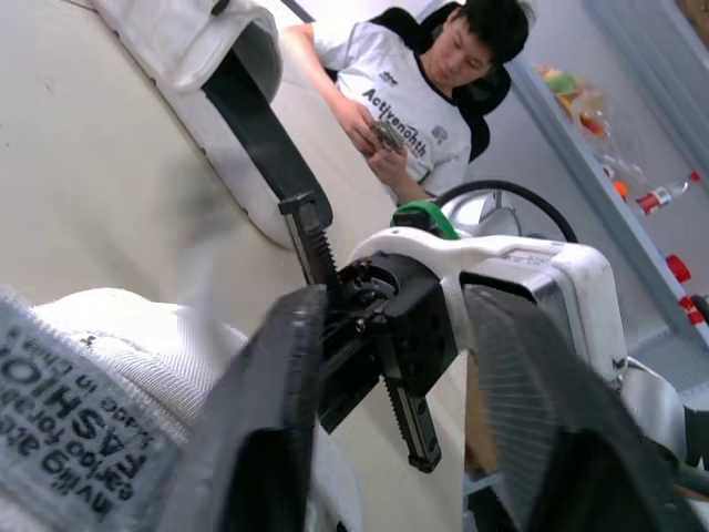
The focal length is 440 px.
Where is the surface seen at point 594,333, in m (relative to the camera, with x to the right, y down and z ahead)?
(0.068, 0.019, 0.124)

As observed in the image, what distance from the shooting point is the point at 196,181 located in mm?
247

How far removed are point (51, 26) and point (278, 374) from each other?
9.70 inches

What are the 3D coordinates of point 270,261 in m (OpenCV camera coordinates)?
(-0.052, -0.004, 0.267)

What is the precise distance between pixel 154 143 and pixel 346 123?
734mm

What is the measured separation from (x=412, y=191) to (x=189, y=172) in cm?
84.7

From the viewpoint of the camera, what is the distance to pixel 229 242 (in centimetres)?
24.2

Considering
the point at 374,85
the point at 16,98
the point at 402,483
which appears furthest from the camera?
the point at 374,85

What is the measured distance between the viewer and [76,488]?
0.226 ft

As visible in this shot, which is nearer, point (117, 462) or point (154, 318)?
point (117, 462)

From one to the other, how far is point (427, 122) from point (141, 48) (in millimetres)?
906

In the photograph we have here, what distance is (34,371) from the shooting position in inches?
2.68

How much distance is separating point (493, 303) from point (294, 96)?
0.460 metres

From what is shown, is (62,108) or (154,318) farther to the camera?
(62,108)

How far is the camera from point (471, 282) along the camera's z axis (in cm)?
15.1

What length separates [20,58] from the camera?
18.6cm

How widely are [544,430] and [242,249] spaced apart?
0.684 feet

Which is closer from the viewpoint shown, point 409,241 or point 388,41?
point 409,241

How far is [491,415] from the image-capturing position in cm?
8.3

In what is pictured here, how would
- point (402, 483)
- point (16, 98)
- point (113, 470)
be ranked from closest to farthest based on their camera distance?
point (113, 470) → point (16, 98) → point (402, 483)

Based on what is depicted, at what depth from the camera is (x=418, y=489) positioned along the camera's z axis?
253 mm

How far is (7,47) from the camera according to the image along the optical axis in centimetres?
18.3

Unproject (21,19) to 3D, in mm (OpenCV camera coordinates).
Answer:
(-156, -116, 200)
